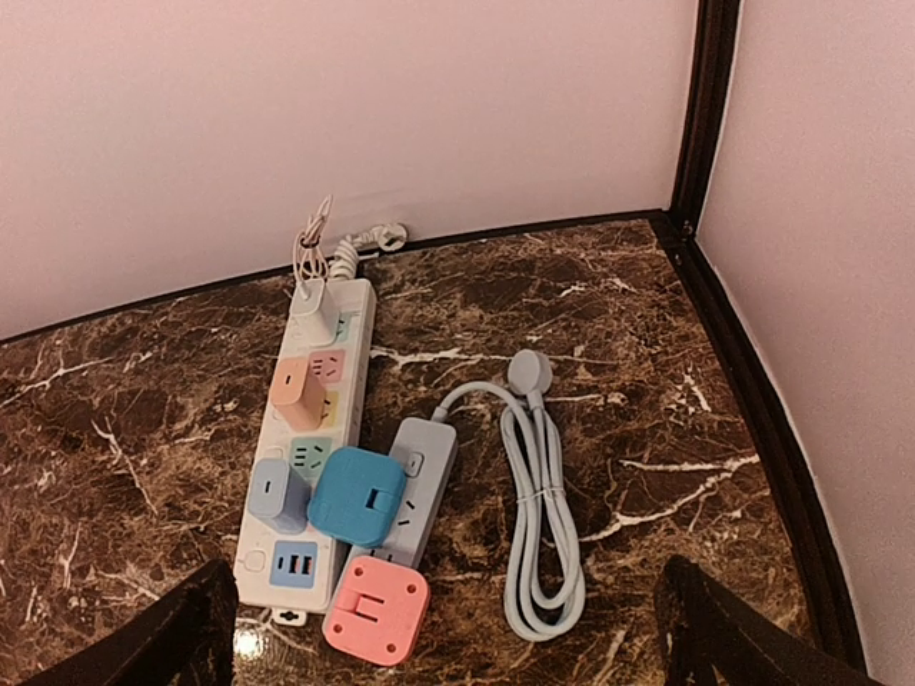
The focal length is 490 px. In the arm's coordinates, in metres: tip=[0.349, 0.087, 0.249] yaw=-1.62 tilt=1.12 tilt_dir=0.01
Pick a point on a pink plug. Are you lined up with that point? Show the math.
Pink plug: at (376, 615)
Going straight down, the gripper lands at: (493, 648)
Gap right in the picture ~ -0.069 m
Gap up in the picture ~ 0.020 m
Picture right, in the arm's axes = (cos(yaw), sin(yaw)) = (cos(-1.62), sin(-1.62)) = (-0.049, -0.999)
Picture up, in the arm's axes = (-sin(yaw), cos(yaw)) = (0.999, -0.049)
Move = gap right * picture right + gap up * picture up = -0.069 * (-0.049, -0.999) + 0.020 * (0.999, -0.049) = (0.023, 0.068) m
Goal = tip + move = (0.349, 0.087) + (0.023, 0.068) = (0.372, 0.155) m
Length of the move = sqrt(0.023**2 + 0.068**2) = 0.072 m
Lined up (within 0.02 m)? 0.072 >= 0.02, so no
